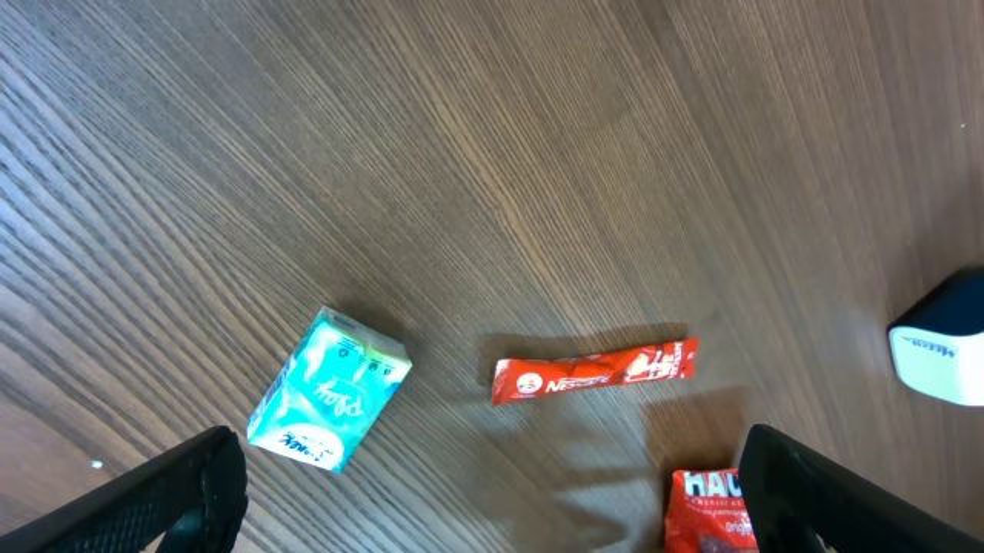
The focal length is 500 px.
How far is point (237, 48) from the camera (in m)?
0.21
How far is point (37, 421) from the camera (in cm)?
22.9
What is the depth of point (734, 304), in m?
0.36
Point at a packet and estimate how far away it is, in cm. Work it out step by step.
Position in the image: (346, 367)
Opposite edges: (285, 367), (371, 423)
Size in pixels = √((371 - 285)² + (423 - 367)²) = 103 px
Physical size ≈ 5.1 cm
Distance from the camera = focal length × physical size / size in pixels = 500 × 5.1 / 103 = 24.8 cm
